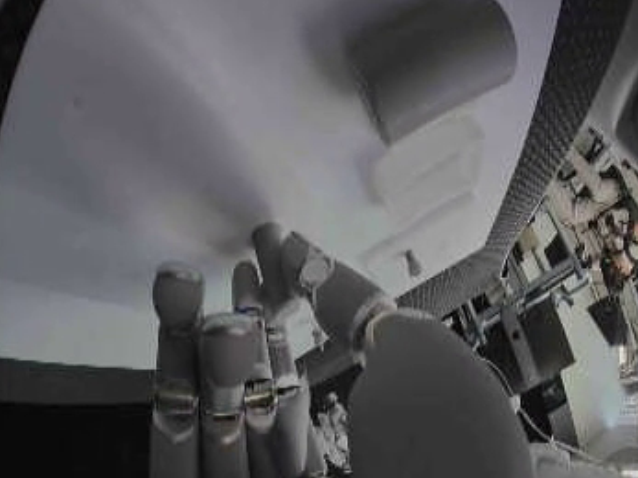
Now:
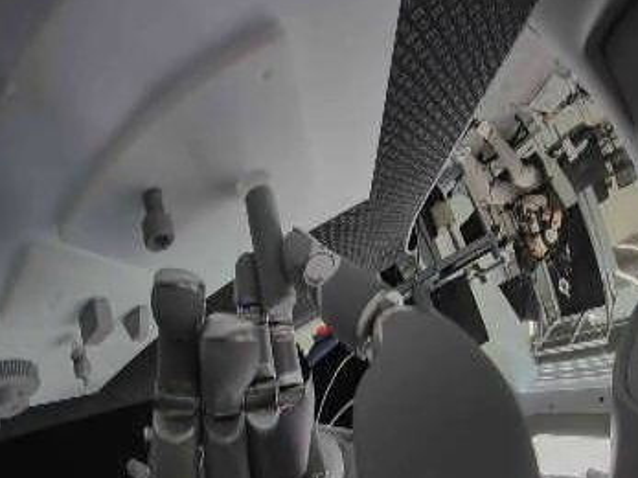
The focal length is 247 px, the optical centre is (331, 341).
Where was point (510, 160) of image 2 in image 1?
[588, 176]
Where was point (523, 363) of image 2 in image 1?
[612, 391]
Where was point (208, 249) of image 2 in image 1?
[403, 276]
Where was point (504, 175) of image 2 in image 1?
[585, 191]
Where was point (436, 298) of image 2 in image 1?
[523, 322]
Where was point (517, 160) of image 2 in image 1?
[595, 175]
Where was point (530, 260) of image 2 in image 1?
[617, 279]
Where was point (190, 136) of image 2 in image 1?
[429, 228]
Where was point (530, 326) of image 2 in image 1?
[620, 352]
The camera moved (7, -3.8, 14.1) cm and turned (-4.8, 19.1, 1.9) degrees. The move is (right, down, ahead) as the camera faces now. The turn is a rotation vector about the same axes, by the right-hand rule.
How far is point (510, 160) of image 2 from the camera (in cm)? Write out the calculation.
In image 1: (588, 176)
Lens distortion: too large to triangulate
Depth ≈ 158.7 cm
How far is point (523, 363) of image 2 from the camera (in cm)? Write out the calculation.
In image 1: (612, 391)
Lens distortion: too large to triangulate
Depth ≈ 297.7 cm
